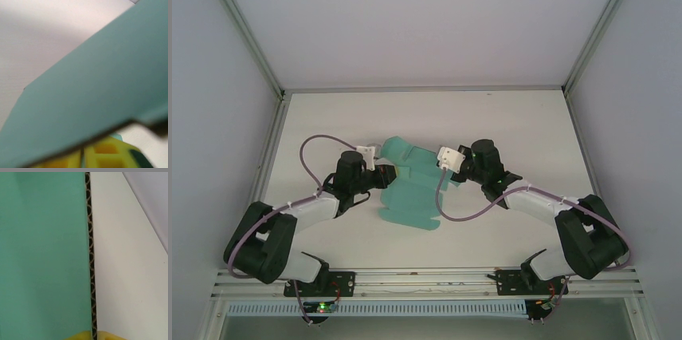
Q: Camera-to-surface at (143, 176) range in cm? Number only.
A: 55.8
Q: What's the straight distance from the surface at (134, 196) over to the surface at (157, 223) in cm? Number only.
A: 9.9
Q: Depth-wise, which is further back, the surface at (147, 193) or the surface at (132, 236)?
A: surface at (147, 193)
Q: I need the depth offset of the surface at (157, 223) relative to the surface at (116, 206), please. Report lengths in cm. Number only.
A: 9.9
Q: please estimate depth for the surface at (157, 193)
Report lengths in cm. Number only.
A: 52.8
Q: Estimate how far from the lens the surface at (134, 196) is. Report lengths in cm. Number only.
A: 50.0
